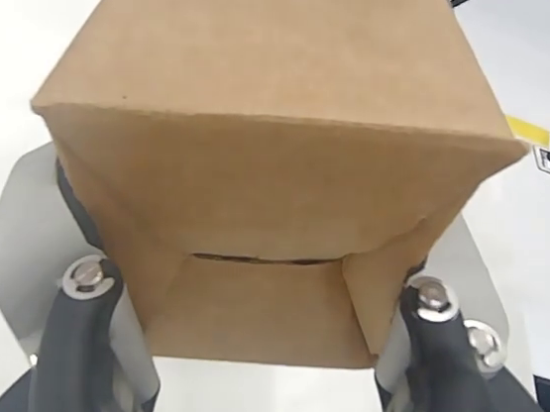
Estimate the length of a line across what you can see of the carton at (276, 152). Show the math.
Physical size ≈ 8.1 cm
Opposite edges: (90, 16), (422, 258)
Apparent size = √((422 - 90)² + (258 - 16)²) = 411 px
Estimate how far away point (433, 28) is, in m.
0.097
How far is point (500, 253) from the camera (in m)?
0.430
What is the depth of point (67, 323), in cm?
8.0
